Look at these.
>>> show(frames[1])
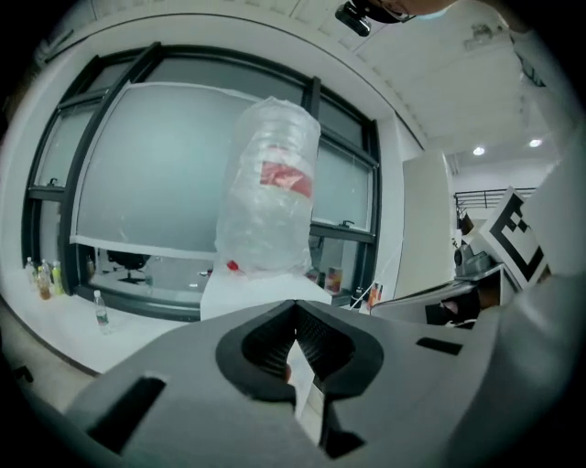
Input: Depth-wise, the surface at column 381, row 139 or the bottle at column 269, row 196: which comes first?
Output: The closer one is the bottle at column 269, row 196.
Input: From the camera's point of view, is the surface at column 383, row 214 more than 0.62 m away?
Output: yes
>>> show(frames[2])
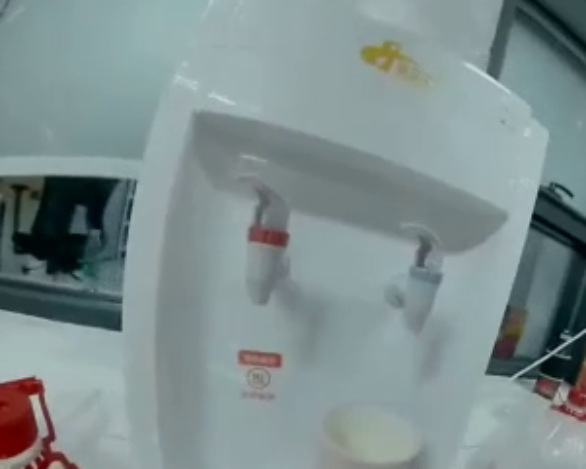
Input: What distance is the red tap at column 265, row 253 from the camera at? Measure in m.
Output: 0.180 m or so.
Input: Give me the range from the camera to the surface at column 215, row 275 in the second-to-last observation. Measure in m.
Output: About 0.306 m from the camera.
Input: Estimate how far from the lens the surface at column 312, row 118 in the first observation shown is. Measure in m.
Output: About 0.336 m.
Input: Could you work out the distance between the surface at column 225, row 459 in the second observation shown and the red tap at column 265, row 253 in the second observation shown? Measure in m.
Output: Around 0.184 m, point to point.
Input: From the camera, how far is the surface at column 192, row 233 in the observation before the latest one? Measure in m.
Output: Approximately 0.691 m.
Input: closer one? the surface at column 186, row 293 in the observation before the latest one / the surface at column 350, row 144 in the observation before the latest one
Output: The surface at column 186, row 293 in the observation before the latest one is nearer.
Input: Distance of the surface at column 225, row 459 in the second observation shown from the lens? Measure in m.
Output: The depth is 0.215 m.
